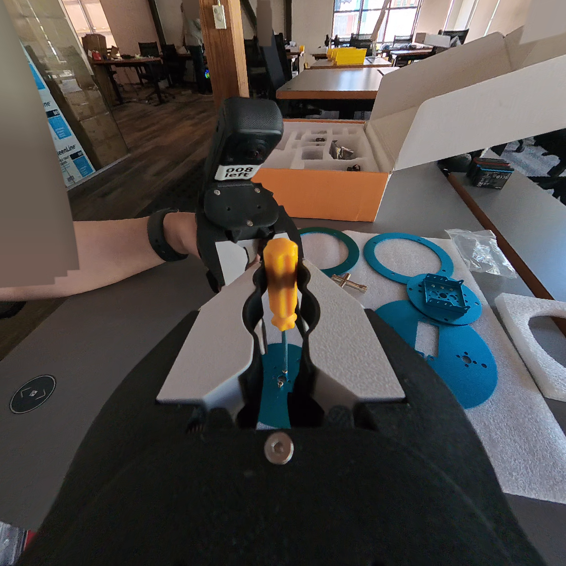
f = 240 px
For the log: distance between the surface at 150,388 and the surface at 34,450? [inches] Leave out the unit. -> 9.0
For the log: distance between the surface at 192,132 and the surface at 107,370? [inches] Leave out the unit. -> 169.7
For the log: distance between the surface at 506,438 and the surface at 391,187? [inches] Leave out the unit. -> 18.5
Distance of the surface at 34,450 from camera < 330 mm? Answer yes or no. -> Yes.
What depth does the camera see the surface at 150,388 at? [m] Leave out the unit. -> 0.066
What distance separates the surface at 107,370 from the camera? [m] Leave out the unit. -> 0.235
